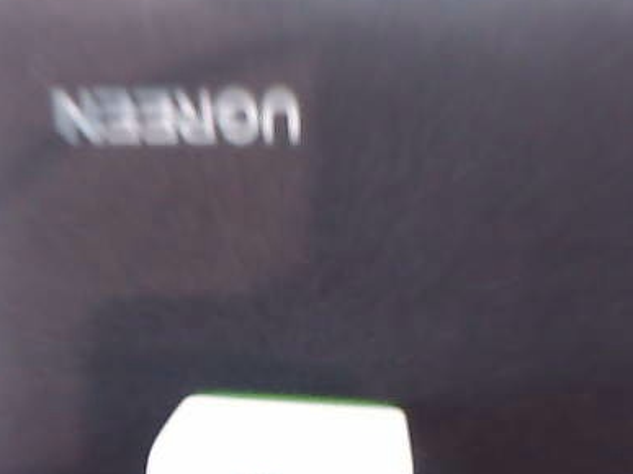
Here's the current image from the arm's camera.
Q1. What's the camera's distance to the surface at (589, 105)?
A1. 0.113 meters

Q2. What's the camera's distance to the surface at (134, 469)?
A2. 0.121 meters

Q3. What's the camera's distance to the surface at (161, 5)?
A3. 0.115 meters

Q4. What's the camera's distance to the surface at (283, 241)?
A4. 0.116 meters

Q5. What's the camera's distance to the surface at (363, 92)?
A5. 0.114 meters

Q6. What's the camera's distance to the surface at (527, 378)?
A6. 0.117 meters

